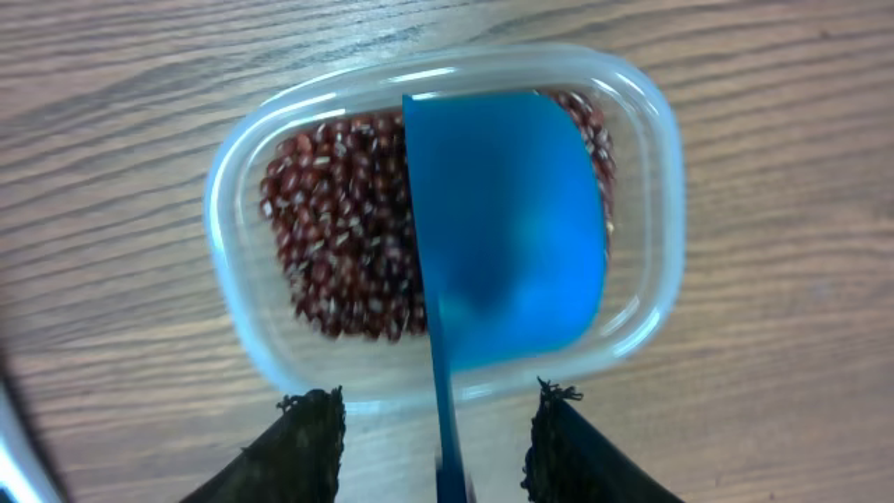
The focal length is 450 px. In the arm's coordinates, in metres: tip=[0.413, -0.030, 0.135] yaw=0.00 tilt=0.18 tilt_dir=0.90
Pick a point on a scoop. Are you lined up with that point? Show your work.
Scoop: pixel (504, 190)
Where the gripper would land: (419, 278)
Error right in the image ≈ 0.023 m
Error up in the image ≈ 0.039 m
Image right, in the arm's axes = (cos(yaw), sin(yaw)) = (cos(0.00), sin(0.00)) = (1.000, 0.000)
Image up, in the arm's axes = (-sin(yaw), cos(yaw)) = (0.000, 1.000)
Move = error right × image right + error up × image up = 0.023 × (1.000, 0.000) + 0.039 × (0.000, 1.000) = (0.023, 0.039) m
Target = tip + move = (0.413, -0.030) + (0.023, 0.039) = (0.436, 0.009) m
Distance to move = √(0.023² + 0.039²) = 0.045 m
Lined up (within 0.02 m)? 0.045 ≥ 0.02, so no
